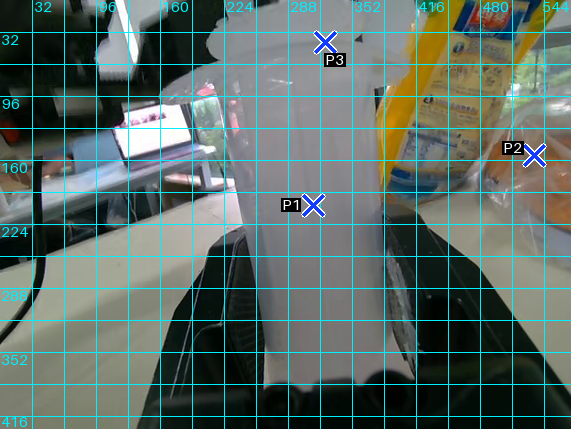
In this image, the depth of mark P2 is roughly 12.2 inches.
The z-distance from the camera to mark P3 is 2.7 inches.
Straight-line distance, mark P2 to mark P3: 12.7 inches.
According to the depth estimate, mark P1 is 2.9 inches from the camera.
